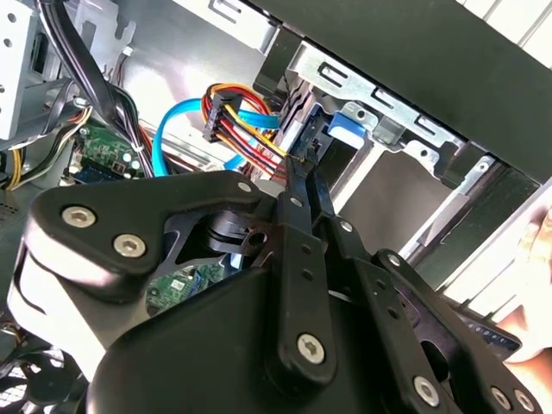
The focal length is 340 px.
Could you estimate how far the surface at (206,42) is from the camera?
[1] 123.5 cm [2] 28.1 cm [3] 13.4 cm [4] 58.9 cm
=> 2
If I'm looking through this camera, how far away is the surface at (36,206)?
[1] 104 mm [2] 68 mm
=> 2
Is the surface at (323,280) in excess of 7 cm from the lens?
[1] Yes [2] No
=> 1
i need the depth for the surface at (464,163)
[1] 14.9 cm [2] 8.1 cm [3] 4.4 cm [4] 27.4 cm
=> 1
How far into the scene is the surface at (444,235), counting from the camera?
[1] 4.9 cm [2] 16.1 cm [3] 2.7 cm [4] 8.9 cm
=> 2
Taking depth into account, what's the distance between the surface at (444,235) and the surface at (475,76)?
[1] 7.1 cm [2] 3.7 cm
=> 1
